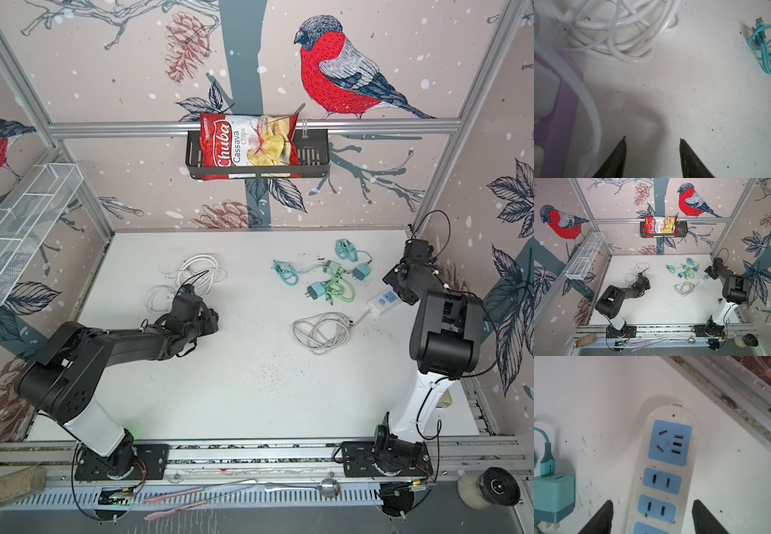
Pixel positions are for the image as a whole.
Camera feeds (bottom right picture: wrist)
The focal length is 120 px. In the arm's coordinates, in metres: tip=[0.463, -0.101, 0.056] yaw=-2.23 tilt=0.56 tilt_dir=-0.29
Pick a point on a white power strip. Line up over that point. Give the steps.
White power strip: pixel (667, 462)
Where the gripper would land: (655, 497)
Offset right in the picture ≈ 0.012 m
Offset up in the picture ≈ 0.031 m
Picture right, in the arm's axes = (cos(yaw), sin(yaw)) = (cos(-2.23), sin(-2.23)) = (-0.612, -0.790)
Picture up, in the arm's axes = (-sin(yaw), cos(yaw)) = (0.790, -0.612)
Move = offset right * picture right + offset up * picture up = 0.012 * (-0.612, -0.790) + 0.031 * (0.790, -0.612) = (0.017, -0.028) m
Goal = tip + move = (0.463, -0.101) + (0.017, -0.028) = (0.480, -0.129) m
Length of the move = sqrt(0.017^2 + (-0.028)^2) = 0.033 m
Lined up before moving (within 0.02 m)? 0.033 >= 0.02, so no
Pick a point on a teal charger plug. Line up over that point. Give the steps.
Teal charger plug: pixel (551, 494)
Where the gripper would land: (655, 497)
Offset right in the picture ≈ -0.120 m
Offset up in the picture ≈ -0.007 m, after correcting for the viewing angle (in raw pixels, the point is above the landing spot)
Picture right, in the arm's axes = (cos(yaw), sin(yaw)) = (cos(-2.23), sin(-2.23)) = (-0.612, -0.790)
Picture up, in the arm's axes = (-sin(yaw), cos(yaw)) = (0.790, -0.612)
Move = offset right * picture right + offset up * picture up = -0.120 * (-0.612, -0.790) + (-0.007) * (0.790, -0.612) = (0.068, 0.099) m
Goal = tip + move = (0.463, -0.101) + (0.068, 0.099) = (0.531, -0.002) m
Length of the move = sqrt(0.068^2 + 0.099^2) = 0.120 m
Lined up before moving (within 0.02 m)? 0.120 >= 0.02, so no
